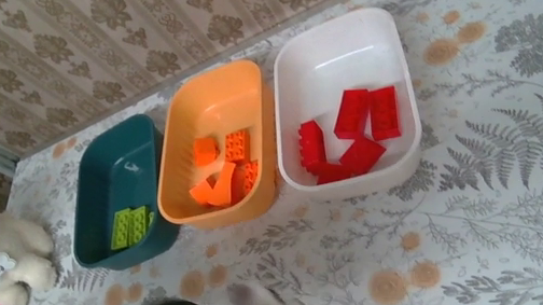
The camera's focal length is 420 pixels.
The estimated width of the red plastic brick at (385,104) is 3.1 cm.
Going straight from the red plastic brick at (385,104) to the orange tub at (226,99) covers 26.3 cm.
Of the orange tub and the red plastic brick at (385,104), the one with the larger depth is the orange tub.
